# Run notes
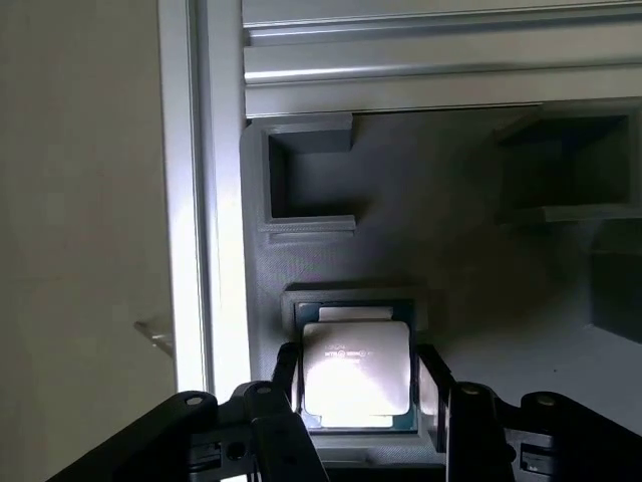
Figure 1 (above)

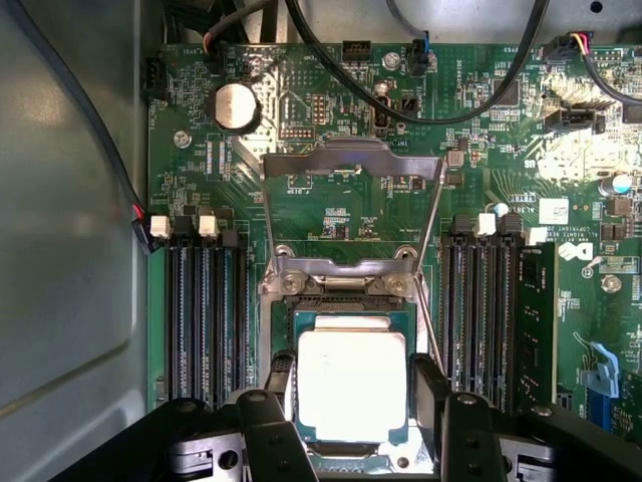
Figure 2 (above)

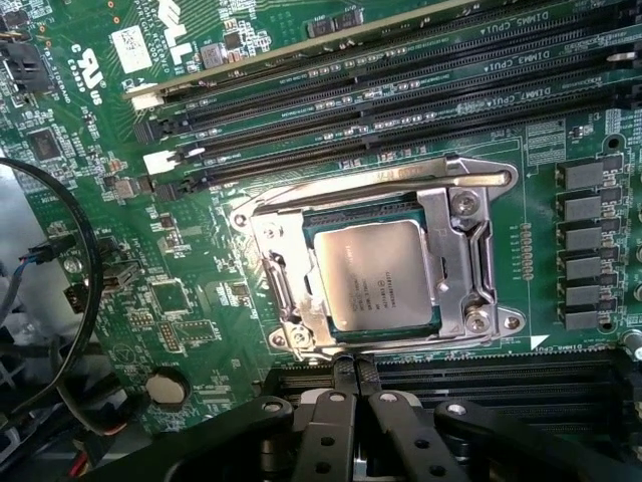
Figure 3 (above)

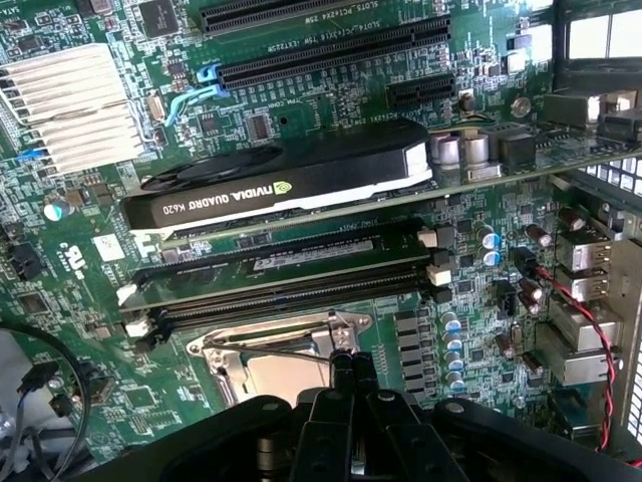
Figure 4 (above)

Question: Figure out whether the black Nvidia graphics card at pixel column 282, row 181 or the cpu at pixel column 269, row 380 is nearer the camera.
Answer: black Nvidia graphics card

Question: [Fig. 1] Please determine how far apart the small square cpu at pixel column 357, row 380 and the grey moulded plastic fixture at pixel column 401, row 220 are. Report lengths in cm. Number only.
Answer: 6.7

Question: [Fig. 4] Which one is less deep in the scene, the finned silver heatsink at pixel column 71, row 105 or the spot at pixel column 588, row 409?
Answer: finned silver heatsink at pixel column 71, row 105

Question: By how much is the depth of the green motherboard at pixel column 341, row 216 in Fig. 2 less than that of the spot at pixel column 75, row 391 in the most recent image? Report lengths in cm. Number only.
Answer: 4.5

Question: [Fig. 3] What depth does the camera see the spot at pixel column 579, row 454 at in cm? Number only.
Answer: 7.6

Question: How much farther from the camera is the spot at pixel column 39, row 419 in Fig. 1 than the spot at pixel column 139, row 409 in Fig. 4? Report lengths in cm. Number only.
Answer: 76.2

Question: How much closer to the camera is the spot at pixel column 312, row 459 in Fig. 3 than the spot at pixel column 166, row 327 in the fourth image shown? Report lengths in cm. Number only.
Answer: 12.9

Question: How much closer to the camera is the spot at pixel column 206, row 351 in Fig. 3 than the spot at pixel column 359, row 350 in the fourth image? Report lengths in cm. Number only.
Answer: 2.9

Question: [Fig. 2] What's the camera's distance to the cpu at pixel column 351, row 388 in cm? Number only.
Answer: 14.3

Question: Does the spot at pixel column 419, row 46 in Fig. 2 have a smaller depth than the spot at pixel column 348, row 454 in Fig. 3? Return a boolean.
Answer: false

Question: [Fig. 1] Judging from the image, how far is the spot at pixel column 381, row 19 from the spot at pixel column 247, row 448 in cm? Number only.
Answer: 17.0

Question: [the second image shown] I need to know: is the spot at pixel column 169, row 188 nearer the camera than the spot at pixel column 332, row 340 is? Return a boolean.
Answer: false

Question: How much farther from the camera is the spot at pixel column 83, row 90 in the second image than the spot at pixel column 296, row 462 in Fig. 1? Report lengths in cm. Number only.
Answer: 5.9

